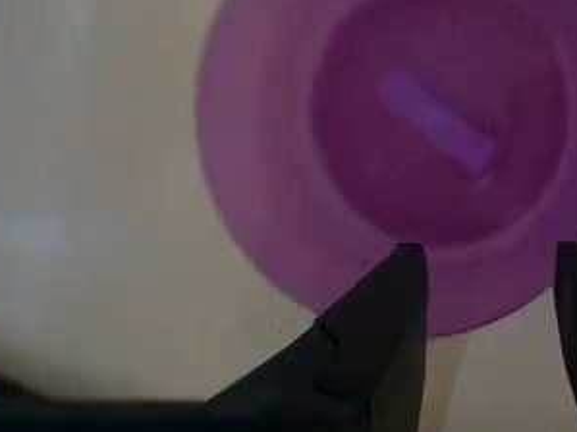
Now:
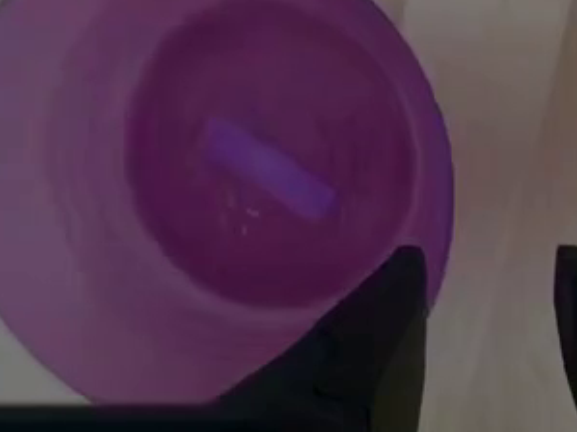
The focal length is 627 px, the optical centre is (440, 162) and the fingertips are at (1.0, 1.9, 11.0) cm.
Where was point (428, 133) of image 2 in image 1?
out of view
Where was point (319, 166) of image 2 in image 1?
[481, 124]
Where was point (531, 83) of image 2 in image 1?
out of view
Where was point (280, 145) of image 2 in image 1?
[449, 103]
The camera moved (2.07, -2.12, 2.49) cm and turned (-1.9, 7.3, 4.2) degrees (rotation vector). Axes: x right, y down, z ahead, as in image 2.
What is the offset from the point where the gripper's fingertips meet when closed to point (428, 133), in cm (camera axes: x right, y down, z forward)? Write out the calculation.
Match in image 1: out of view, so can't triangulate
Estimated depth: about 17.6 cm
Right of the camera = (x - centre x) * depth / focal length = (428 - 440) * 17.6 / 627 = -0.3 cm
Down from the camera = (y - centre y) * depth / focal length = (133 - 162) * 17.6 / 627 = -0.8 cm
Offset = (right, down, depth) - fingertips = (-0.3, -0.8, 17.6) - (1.0, 1.9, 11.0) = (-1.3, -2.7, 6.6) cm
Is that point where the fingertips would close? no
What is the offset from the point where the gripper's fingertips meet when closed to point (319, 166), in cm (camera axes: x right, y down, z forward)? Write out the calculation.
Match in image 1: (481, 124)
Lens distortion: small
With the camera's turn undone = (481, 124) rotated by (1.9, -7.3, -4.2) degrees = (397, 103)
Parallax in x = 397 - 319 = 78 px
Pixels from centre = 397 - 440 = -43 px
Depth = (focal length * move right - pixels from centre * move ahead) / parallax = (627 * 2.07 - (-43) * 2.49) / 78 = (1297.89 - (-107.07)) / 78 = 1404.96 / 78 = 18.0 cm
Right of the camera = (x - centre x) * depth / focal length = (319 - 440) * 18.0 / 627 = -3.5 cm
Down from the camera = (y - centre y) * depth / focal length = (166 - 162) * 18.0 / 627 = 0.1 cm
Offset = (right, down, depth) - fingertips = (-3.5, 0.1, 18.0) - (1.0, 1.9, 11.0) = (-4.5, -1.8, 7.0) cm
Is that point where the fingertips would close? no
